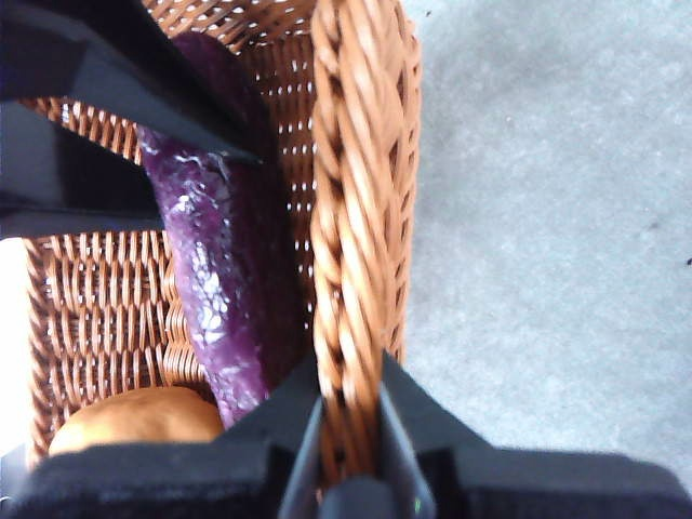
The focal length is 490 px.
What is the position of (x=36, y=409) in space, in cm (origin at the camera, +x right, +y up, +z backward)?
(-13.1, -6.2, -20.1)

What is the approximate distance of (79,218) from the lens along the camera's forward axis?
14.8 cm

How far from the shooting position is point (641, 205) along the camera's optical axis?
0.264 meters

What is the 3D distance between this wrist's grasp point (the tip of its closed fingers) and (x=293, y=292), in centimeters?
4.4

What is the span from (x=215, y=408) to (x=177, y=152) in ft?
0.346

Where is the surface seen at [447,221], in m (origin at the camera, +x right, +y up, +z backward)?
(0.059, 0.023, -0.310)

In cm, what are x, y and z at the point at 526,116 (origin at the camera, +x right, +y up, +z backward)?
(10.3, 8.5, -29.3)

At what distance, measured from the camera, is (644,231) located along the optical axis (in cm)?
26.2

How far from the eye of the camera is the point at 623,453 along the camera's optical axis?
260 mm

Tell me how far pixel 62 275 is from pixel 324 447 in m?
0.169

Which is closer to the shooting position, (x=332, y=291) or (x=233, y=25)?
(x=332, y=291)

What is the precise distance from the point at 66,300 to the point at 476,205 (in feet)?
0.741

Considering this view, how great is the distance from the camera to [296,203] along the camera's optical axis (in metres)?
0.186

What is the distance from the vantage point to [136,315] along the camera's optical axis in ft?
0.745

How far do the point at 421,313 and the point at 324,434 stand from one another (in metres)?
0.222

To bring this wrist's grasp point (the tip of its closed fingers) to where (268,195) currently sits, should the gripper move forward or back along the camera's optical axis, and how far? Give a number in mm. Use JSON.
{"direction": "forward", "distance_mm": 28}

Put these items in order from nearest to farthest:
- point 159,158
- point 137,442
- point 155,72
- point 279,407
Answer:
point 279,407
point 155,72
point 159,158
point 137,442

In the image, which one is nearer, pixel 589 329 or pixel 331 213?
pixel 331 213

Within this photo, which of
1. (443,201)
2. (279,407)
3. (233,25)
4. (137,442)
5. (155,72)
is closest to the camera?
(279,407)

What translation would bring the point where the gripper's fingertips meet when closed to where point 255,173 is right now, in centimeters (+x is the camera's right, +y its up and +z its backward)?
(-3.2, 5.3, -2.2)

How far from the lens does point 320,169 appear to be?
0.317ft

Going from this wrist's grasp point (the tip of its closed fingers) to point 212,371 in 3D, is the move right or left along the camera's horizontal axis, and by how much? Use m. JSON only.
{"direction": "left", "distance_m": 0.043}

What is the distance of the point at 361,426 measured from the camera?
95 mm

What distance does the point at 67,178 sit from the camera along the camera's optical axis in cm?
15.1

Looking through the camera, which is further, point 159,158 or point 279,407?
point 159,158

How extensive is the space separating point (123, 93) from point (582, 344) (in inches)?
10.01

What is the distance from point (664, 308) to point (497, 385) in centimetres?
9.7
